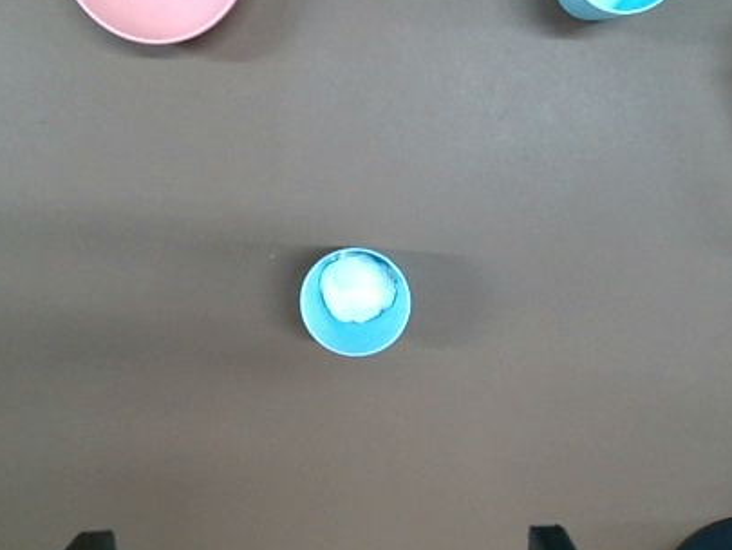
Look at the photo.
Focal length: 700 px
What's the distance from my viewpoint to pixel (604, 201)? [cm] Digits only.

54.4

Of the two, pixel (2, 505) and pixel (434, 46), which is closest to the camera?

pixel (434, 46)

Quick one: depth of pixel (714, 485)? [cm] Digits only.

58.4

